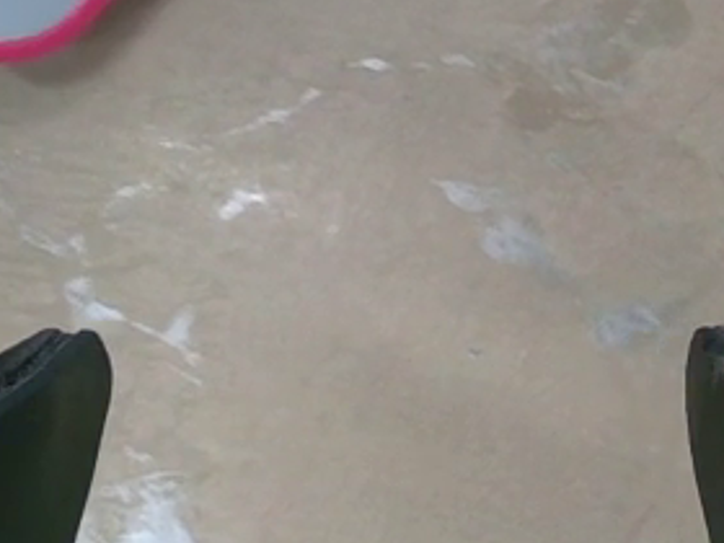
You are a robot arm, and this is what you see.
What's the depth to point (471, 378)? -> 29.7 cm.
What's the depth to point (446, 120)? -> 29.6 cm.
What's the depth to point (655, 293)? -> 29.2 cm.
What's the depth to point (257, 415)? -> 30.1 cm.
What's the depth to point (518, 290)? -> 29.5 cm.
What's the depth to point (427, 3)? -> 29.6 cm.
